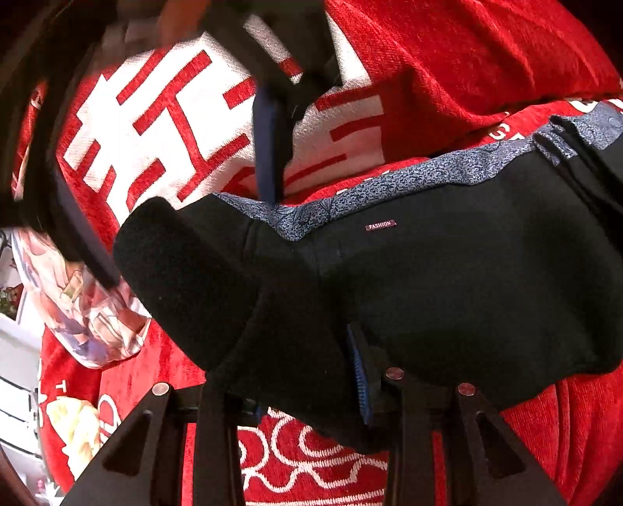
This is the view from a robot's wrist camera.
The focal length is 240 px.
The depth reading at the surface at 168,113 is 6.3 in.
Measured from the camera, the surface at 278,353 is 3.0 in away.
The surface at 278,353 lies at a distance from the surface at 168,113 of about 8.9 in.
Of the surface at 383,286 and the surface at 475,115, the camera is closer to the surface at 383,286.
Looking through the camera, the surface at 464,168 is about 5.6 in away.
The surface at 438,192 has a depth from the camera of 5.8 in.
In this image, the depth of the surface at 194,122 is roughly 6.5 in.
